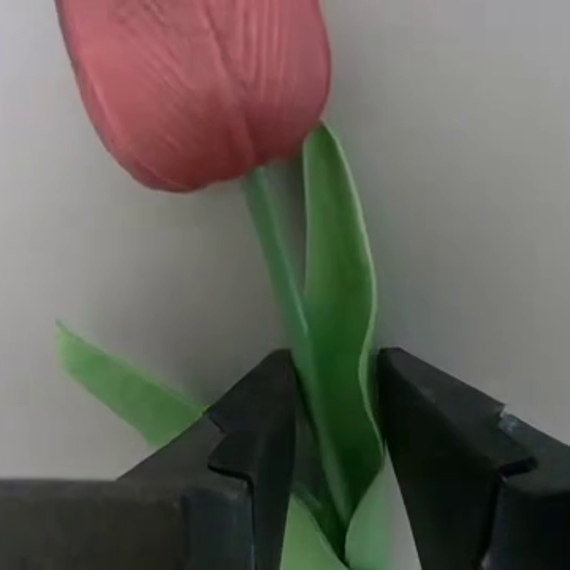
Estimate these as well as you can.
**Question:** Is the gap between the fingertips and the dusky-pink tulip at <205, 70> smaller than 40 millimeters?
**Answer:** no

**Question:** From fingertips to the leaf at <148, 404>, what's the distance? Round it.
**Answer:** 4 centimeters

